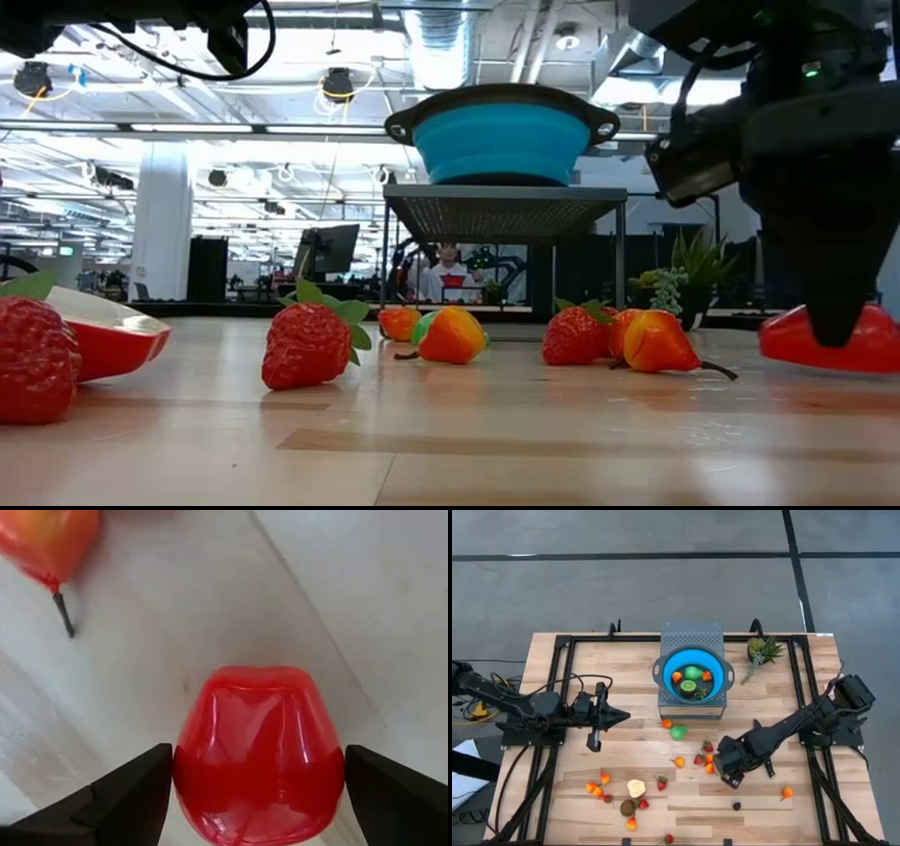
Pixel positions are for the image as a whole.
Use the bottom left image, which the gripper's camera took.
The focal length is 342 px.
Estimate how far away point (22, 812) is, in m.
0.142
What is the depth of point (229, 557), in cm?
10.4
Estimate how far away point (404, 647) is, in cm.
11.0
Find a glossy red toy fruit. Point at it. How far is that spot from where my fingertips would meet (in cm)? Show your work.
Where the fingertips would meet: pixel (261, 759), depth ≈ 10.9 cm
Glossy red toy fruit: pixel (257, 757), depth ≈ 9.4 cm
Ahead = object depth - fingertip depth = 9.4 - 10.9 = -1.5 cm
Right of the fingertips ≈ -0.3 cm
Down from the fingertips ≈ -0.3 cm
Total distance = √(ahead² + right² + down²) = √((-1.5)² + (-0.3)² + (-0.3)²) = 1.6 cm
